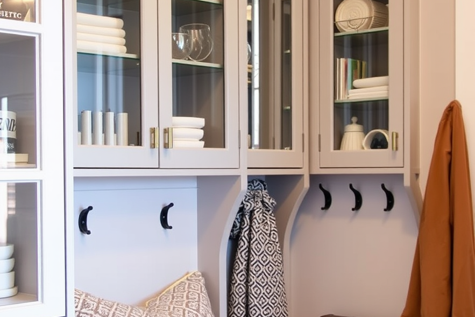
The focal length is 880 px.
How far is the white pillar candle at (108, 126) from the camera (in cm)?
290.8
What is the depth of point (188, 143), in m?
3.14
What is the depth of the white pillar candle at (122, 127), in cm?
294.1
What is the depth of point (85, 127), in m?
2.85
